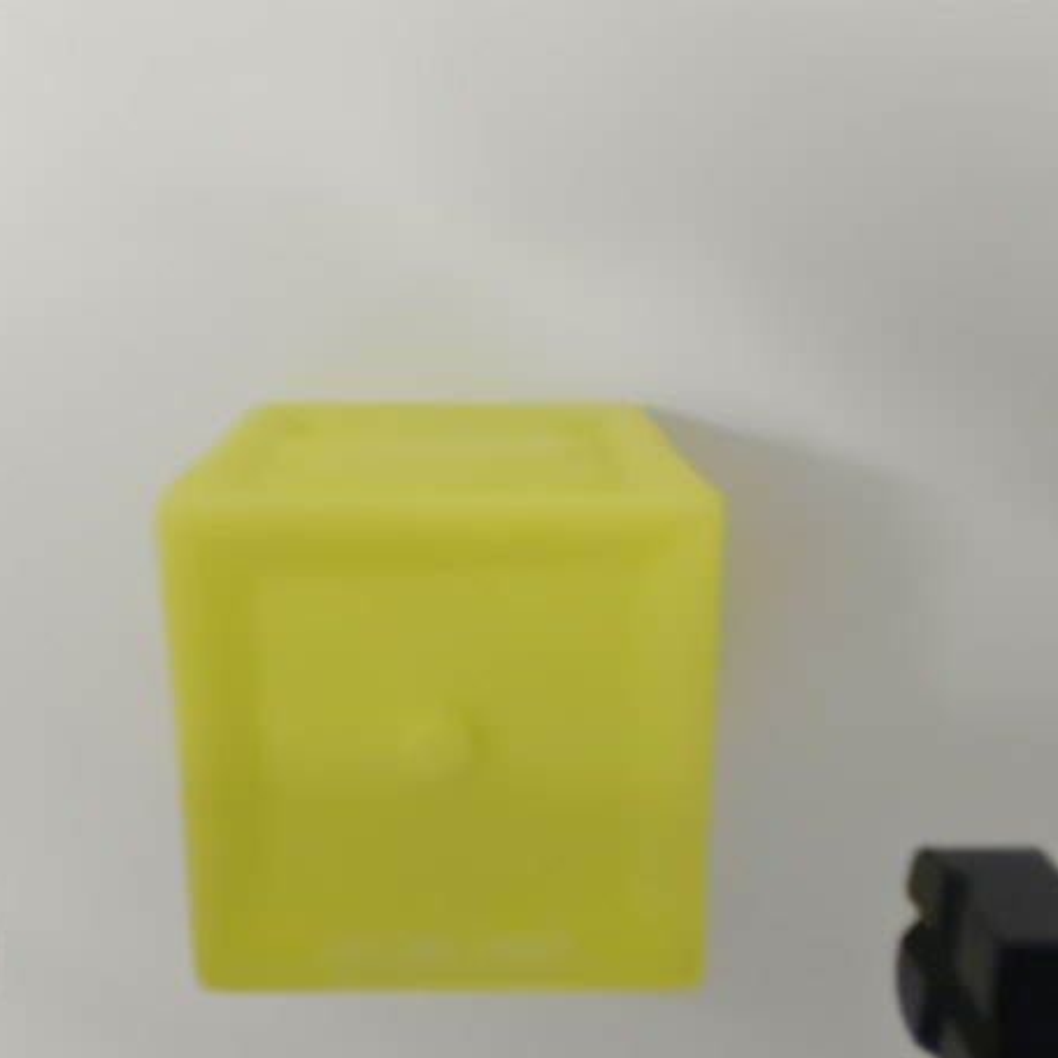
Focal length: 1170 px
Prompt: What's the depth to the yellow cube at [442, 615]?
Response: The camera is 11.8cm from the yellow cube at [442, 615].

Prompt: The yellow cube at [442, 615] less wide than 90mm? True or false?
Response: true

